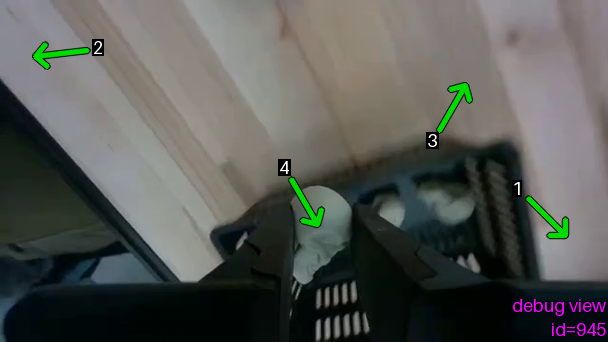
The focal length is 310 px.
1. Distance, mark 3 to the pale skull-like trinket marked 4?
0.127 m
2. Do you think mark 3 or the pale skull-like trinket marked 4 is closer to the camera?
the pale skull-like trinket marked 4
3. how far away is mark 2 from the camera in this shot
0.200 m
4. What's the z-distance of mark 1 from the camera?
0.198 m
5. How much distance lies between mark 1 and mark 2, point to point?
0.362 m
